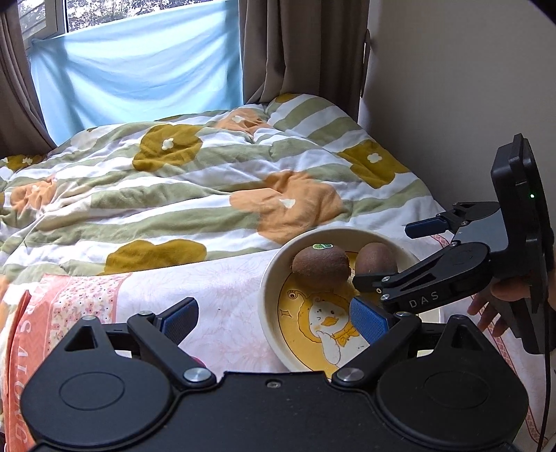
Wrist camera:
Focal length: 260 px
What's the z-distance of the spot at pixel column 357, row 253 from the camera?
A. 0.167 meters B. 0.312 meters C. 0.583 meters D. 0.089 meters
B
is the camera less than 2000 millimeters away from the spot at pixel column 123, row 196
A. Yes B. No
A
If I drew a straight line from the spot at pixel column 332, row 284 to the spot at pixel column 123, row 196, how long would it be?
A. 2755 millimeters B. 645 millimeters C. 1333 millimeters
B
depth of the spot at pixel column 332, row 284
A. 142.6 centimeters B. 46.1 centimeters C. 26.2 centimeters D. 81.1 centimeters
C
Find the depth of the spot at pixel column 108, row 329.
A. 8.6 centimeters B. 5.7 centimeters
A
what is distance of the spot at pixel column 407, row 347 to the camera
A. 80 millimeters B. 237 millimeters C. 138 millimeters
A
